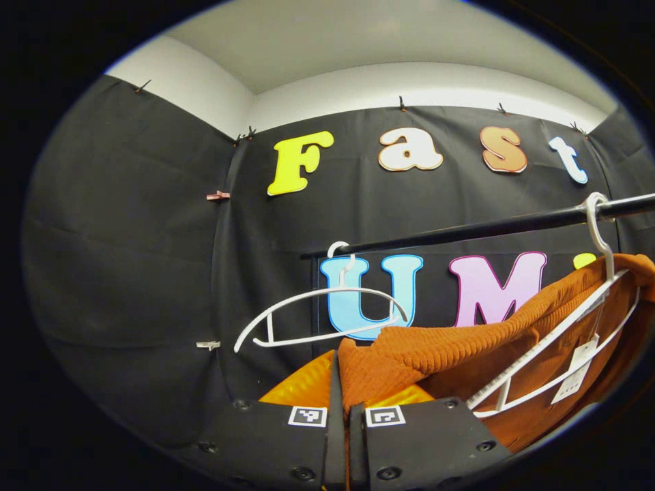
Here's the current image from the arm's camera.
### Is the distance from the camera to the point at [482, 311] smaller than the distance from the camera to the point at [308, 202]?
yes

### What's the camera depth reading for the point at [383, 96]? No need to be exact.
54 inches

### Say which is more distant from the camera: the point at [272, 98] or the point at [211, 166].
the point at [272, 98]

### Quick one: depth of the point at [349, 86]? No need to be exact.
60 inches

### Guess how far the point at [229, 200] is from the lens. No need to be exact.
39 inches

